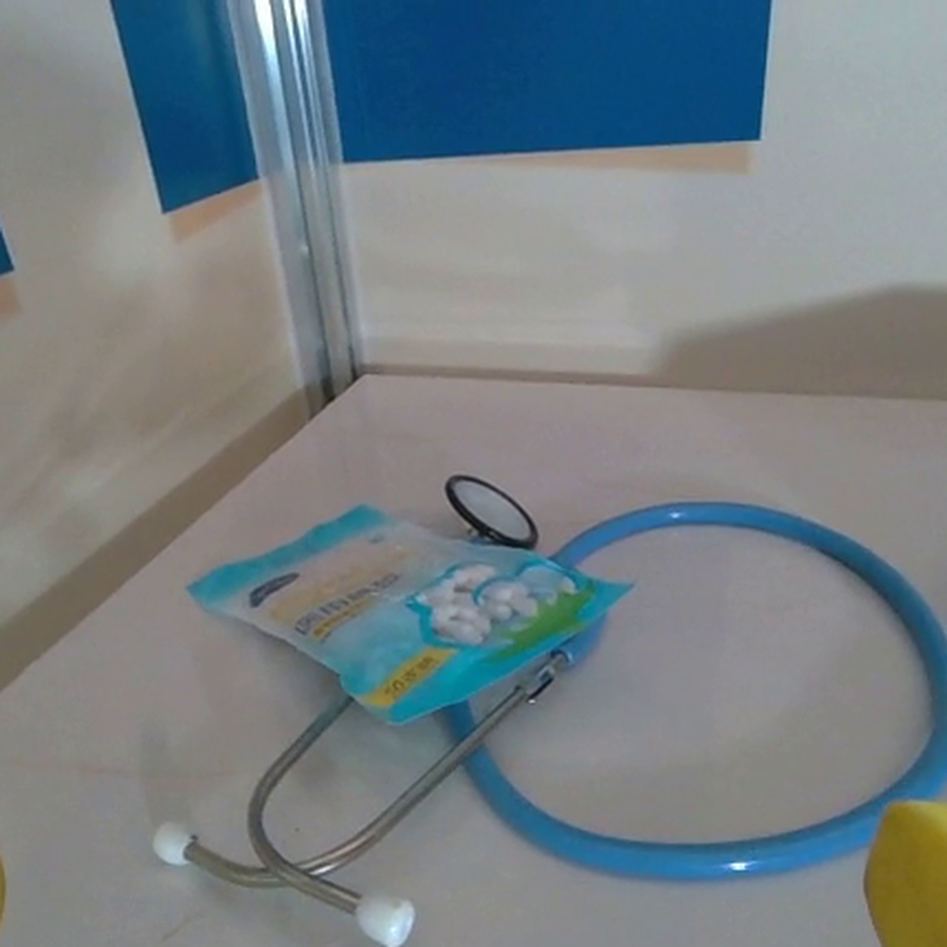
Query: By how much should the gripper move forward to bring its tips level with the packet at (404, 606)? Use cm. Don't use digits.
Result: Eighteen centimetres
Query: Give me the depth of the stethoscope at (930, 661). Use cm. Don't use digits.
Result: Twenty-eight centimetres
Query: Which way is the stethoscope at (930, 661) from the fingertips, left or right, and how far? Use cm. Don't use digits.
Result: Sixteen centimetres to the right
